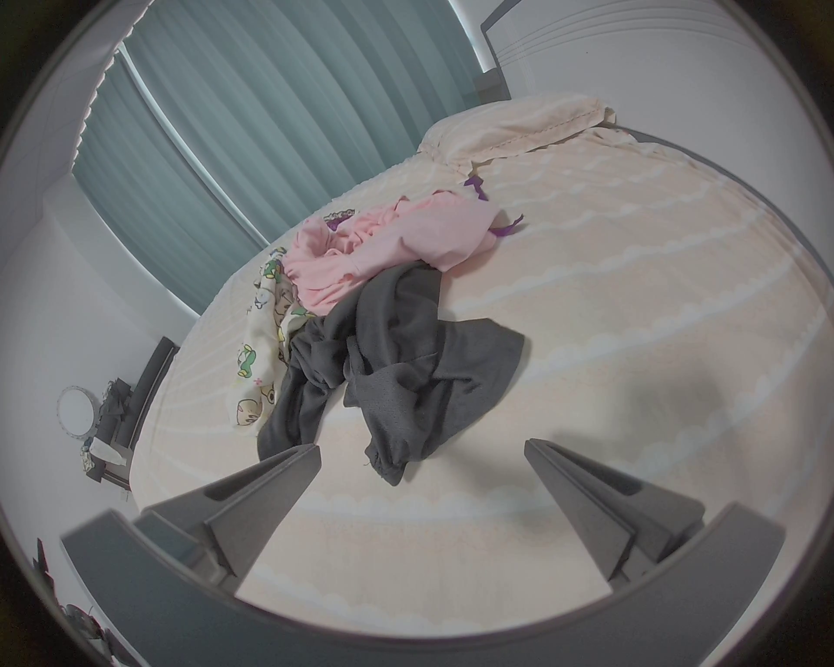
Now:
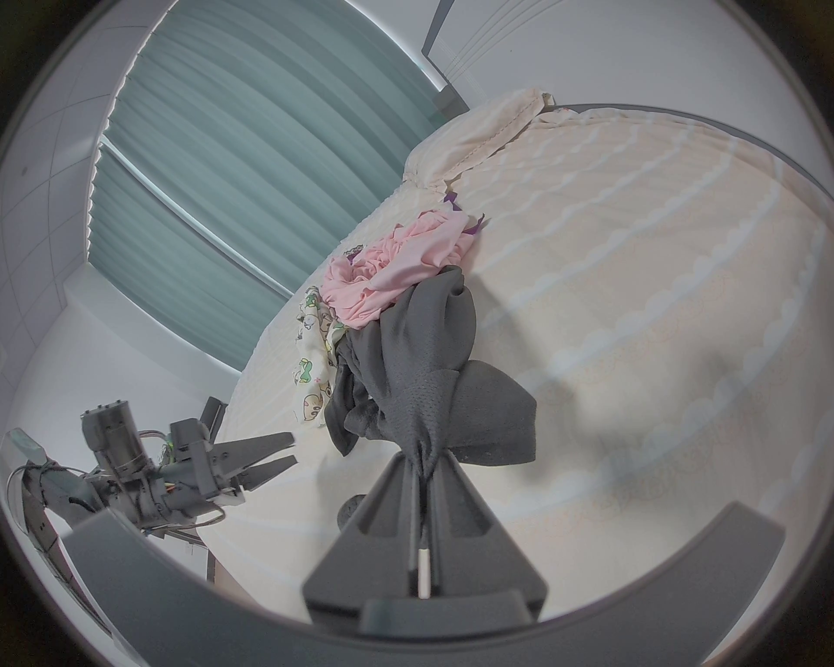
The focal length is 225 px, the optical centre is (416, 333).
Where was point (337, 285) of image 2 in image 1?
[303, 257]
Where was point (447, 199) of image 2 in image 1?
[470, 184]
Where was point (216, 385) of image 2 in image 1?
[172, 325]
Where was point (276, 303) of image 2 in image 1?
[249, 250]
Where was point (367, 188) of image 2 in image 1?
[376, 150]
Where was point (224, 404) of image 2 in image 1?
[177, 347]
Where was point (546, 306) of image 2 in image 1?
[594, 380]
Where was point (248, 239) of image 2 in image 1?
[235, 175]
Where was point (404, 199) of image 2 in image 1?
[416, 170]
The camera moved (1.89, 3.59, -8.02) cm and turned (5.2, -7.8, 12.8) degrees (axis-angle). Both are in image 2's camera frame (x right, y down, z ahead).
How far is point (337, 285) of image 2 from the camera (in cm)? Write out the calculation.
Same point in image 1: (303, 257)
Lens distortion: too large to triangulate
Depth ≈ 34.4 cm
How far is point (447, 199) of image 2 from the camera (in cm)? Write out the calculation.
Same point in image 1: (470, 184)
Lens distortion: too large to triangulate
Depth ≈ 45.1 cm
